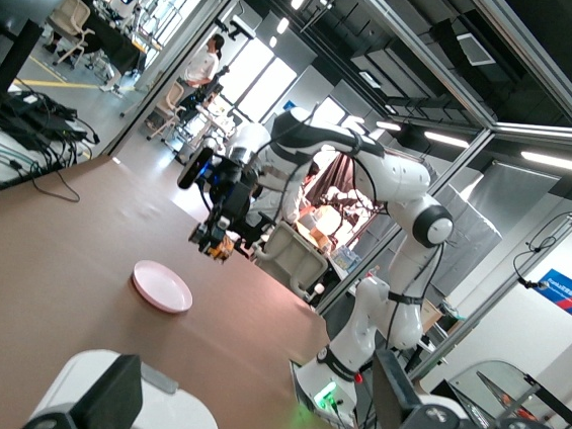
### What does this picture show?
It shows a tilted view of a white robot arm beside a brown table in a lab or workshop with people in the background.

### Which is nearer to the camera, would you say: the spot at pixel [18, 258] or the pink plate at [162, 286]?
the spot at pixel [18, 258]

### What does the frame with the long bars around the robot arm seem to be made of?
It seems to be made of metal, probably aluminium.

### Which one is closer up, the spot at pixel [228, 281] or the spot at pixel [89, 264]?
the spot at pixel [89, 264]

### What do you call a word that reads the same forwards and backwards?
It is called a palindrome.

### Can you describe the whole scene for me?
A white robot arm stands at the edge of a brown table, with a small round dish lying on the tabletop. Behind it is a busy workspace with chairs, people, cables and bright ceiling lights, and the view is tilted. Parts of another white device with dark fingers show along the bottom edge.

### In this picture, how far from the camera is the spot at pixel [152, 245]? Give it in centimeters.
126.8 cm

